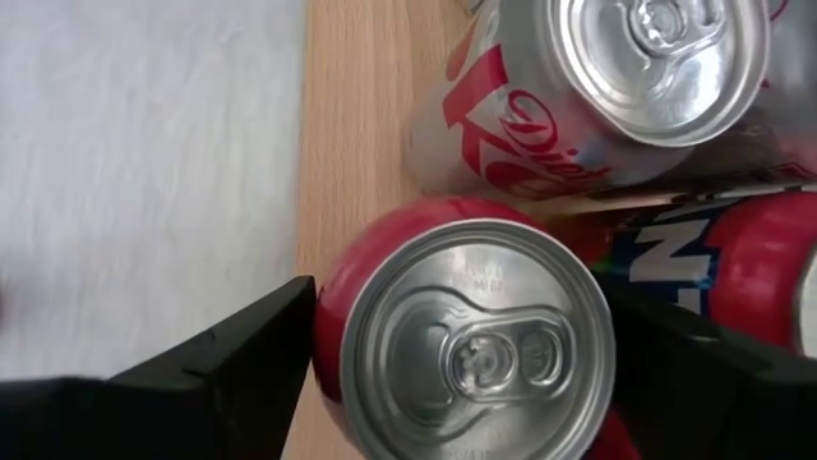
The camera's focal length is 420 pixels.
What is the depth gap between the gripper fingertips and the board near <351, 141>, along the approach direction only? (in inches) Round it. 4 in
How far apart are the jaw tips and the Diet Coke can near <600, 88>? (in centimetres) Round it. 6 cm
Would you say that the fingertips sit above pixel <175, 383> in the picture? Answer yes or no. yes
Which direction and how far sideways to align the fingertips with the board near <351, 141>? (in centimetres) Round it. 4 cm left
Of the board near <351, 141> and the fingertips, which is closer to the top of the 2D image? the board near <351, 141>
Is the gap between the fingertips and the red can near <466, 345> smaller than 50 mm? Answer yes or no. yes
